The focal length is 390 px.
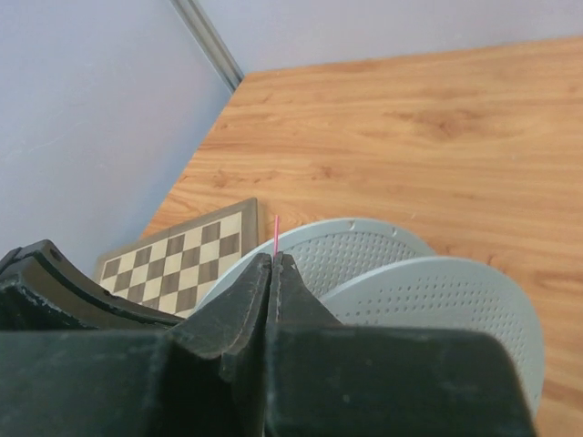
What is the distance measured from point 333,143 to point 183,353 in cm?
54.9

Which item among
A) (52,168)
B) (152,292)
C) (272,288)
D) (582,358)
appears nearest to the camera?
(272,288)

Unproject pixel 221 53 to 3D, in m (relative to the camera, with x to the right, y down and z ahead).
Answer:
(-0.138, -0.327, 0.766)

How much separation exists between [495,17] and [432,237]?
12.73 inches

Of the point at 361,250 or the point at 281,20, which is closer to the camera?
the point at 361,250

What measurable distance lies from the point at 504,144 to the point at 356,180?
174 mm

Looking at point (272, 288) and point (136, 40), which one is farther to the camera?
point (136, 40)

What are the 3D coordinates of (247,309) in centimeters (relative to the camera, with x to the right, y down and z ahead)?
(-1.0, 2.1, 9.1)

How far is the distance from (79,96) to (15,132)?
0.105 metres

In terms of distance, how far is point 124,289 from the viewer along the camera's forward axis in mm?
545

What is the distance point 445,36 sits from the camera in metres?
0.565

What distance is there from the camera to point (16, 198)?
0.522 m

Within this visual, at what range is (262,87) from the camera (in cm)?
74.1

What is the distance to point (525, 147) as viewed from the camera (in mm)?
435

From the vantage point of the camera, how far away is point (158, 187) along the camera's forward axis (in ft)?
2.292

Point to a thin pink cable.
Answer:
(276, 235)

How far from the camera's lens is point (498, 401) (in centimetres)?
3.0

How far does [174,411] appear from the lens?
4.3cm
